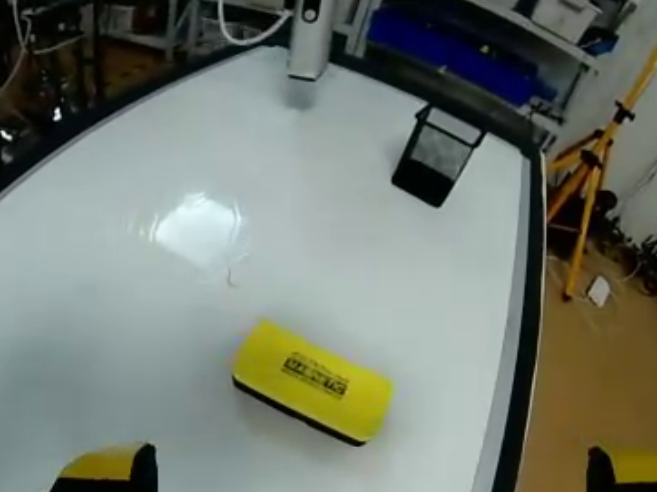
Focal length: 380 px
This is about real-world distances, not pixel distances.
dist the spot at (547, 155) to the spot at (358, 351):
2053 mm.
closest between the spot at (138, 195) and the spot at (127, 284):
The spot at (127, 284).
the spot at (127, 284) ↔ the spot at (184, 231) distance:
77 mm.
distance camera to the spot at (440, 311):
345 mm.
